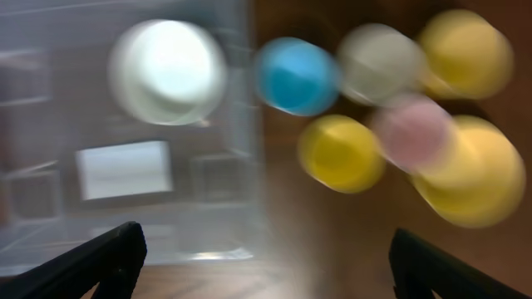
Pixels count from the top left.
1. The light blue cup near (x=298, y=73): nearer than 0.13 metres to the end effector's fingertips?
no
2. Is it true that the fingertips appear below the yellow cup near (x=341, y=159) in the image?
yes
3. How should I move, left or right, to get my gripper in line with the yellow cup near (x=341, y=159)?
right
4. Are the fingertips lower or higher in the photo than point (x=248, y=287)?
higher
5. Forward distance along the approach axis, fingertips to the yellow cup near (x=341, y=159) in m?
about 0.194 metres
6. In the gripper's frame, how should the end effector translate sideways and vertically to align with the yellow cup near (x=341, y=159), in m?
right 0.084 metres, then down 0.063 metres
